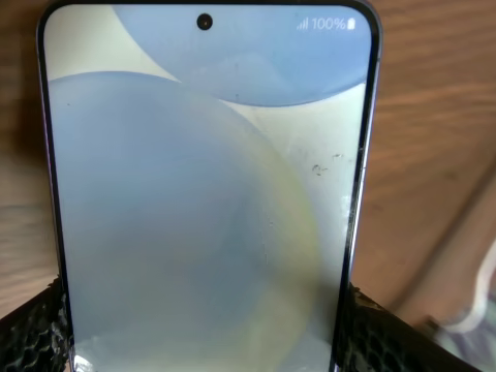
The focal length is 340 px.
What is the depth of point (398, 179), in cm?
23.7
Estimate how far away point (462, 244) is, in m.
0.385
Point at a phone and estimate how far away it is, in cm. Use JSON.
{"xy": [210, 94], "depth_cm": 7.8}
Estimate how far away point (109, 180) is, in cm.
8.3
